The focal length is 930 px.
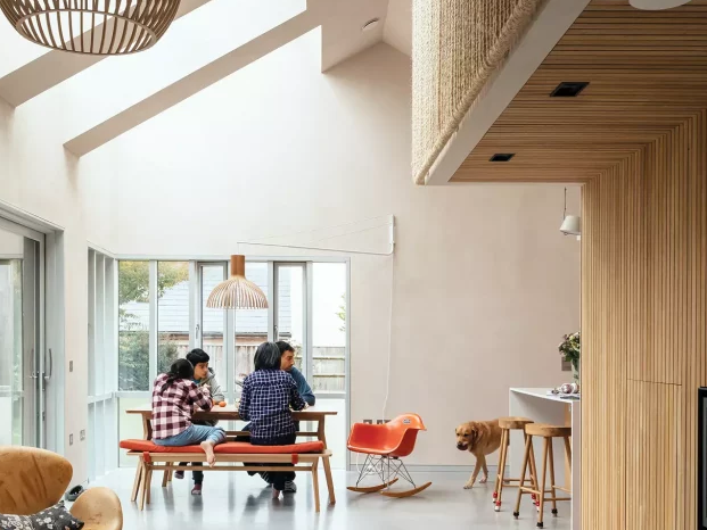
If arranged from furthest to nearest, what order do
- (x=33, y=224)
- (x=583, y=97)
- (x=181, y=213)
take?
(x=181, y=213), (x=33, y=224), (x=583, y=97)

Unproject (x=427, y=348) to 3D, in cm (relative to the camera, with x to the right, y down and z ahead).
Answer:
(76, 87, 980)

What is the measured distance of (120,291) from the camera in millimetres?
9765

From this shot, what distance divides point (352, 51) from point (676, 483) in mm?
6606

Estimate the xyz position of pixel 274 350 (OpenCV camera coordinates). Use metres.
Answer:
(-0.67, 0.73, 7.85)

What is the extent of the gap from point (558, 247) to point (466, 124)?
20.3ft

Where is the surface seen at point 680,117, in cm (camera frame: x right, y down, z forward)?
(141, -64, 417)

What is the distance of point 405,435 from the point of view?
26.7 feet

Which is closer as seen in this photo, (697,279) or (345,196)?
(697,279)

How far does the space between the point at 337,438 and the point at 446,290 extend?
1.94m

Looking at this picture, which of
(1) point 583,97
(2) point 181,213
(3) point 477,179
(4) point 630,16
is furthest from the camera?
(2) point 181,213

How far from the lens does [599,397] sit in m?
5.46

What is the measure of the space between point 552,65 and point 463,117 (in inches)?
24.0

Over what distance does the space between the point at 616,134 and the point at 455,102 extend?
96 cm

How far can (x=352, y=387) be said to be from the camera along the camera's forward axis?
383 inches

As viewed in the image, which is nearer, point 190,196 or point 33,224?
point 33,224

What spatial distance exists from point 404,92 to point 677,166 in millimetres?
5935

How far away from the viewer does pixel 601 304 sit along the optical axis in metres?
5.49

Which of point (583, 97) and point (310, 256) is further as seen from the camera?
point (310, 256)

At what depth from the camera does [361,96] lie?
32.8ft

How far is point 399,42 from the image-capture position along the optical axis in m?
9.88

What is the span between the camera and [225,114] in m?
9.81

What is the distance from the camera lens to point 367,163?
9914 millimetres
